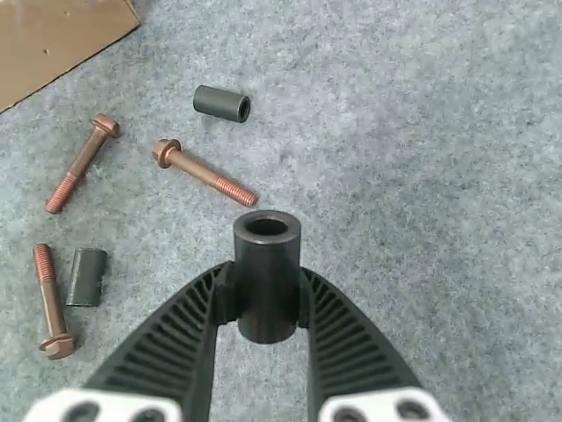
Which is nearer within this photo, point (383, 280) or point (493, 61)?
point (383, 280)

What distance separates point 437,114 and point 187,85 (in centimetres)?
17.2

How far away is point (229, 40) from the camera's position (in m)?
0.290

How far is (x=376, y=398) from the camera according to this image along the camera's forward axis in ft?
0.252

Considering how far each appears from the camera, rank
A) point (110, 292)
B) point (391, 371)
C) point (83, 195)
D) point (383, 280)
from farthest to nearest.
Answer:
point (83, 195) → point (110, 292) → point (383, 280) → point (391, 371)

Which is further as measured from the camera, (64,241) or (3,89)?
(3,89)

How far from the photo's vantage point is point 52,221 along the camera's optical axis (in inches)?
10.61

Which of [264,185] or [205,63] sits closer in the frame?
[264,185]

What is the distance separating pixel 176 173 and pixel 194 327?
181 mm

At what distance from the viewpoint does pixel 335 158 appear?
0.817 feet

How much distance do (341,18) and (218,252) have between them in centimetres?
18.3

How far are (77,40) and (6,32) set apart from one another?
45mm

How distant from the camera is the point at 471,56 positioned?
25.4 cm

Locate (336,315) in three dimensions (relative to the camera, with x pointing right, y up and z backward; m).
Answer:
(0.013, -0.028, -0.106)

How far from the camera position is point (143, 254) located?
0.826ft

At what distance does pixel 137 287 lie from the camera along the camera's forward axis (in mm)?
246

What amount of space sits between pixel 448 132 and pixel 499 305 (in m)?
0.104

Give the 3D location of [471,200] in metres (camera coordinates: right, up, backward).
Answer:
(0.105, 0.006, -0.228)

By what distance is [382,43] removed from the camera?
10.53 inches

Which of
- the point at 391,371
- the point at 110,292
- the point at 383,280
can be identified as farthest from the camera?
the point at 110,292

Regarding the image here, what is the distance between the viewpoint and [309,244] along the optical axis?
0.775ft

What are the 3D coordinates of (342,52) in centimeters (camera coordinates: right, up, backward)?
(3.6, 10.8, -27.0)

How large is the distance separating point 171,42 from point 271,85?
0.298ft
